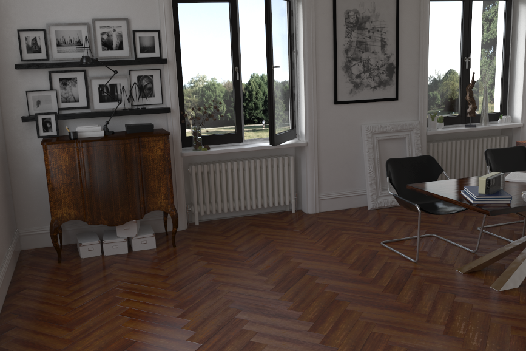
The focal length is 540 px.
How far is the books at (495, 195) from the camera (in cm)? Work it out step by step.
Opposite edges: (463, 192), (509, 194)
True size ≈ 34.8 cm
Apparent size = sqrt((509 - 463)^2 + (194 - 192)^2) = 46 px
Depth = focal length * true size / apparent size = 540 * 34.8 / 46 = 408.5 cm
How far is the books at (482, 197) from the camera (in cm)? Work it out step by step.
Opposite edges: (462, 195), (511, 195)
True size ≈ 37.1 cm
Apparent size = 511 - 462 = 49 px
Depth = focal length * true size / apparent size = 540 * 37.1 / 49 = 408.9 cm
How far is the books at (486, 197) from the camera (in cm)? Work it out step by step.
Opposite edges: (461, 192), (511, 198)
True size ≈ 38.7 cm
Apparent size = sqrt((511 - 461)^2 + (198 - 192)^2) = 50 px
Depth = focal length * true size / apparent size = 540 * 38.7 / 50 = 418.0 cm
